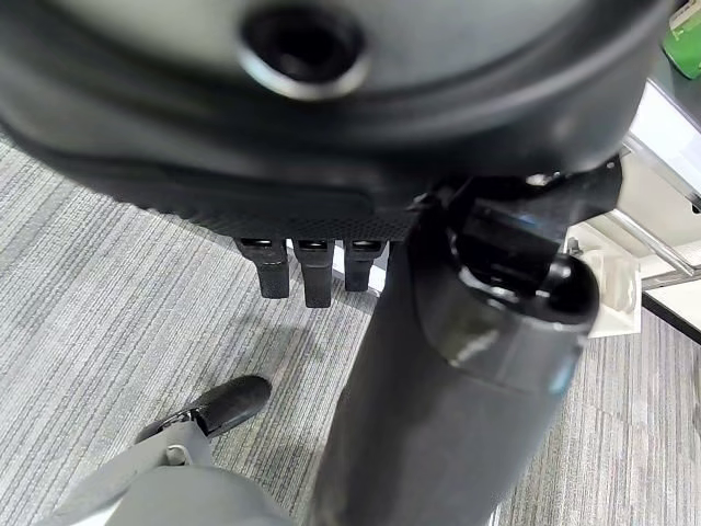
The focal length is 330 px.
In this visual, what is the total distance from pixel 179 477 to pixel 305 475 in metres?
0.441

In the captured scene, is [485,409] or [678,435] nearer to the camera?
[485,409]

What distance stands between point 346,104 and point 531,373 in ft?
0.199

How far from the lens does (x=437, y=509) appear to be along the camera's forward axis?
86 millimetres

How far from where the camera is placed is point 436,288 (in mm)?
71

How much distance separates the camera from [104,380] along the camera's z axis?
50.6 centimetres

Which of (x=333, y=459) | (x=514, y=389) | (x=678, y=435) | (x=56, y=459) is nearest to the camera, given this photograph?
(x=514, y=389)

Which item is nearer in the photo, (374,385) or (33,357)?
(374,385)

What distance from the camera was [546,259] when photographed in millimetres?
72

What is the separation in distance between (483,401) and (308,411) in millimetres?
590

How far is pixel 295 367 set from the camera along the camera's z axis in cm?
61.2

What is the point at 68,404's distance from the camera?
48.4 centimetres

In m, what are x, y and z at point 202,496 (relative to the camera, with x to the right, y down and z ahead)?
(-0.089, 0.120, 0.180)

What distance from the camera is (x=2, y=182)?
1.670ft

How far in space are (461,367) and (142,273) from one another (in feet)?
2.049

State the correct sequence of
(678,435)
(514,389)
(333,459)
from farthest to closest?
1. (678,435)
2. (333,459)
3. (514,389)

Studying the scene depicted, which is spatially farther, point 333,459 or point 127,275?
point 127,275

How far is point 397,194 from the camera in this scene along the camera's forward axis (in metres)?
0.062

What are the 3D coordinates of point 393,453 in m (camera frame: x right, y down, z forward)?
(0.007, 0.045, 0.085)

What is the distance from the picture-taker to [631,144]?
0.931 feet

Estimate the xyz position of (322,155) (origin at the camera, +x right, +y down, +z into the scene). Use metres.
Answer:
(-0.007, -0.020, 0.054)

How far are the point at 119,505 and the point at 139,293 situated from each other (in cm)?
43.8

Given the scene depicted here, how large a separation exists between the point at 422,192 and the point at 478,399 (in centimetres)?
4.5
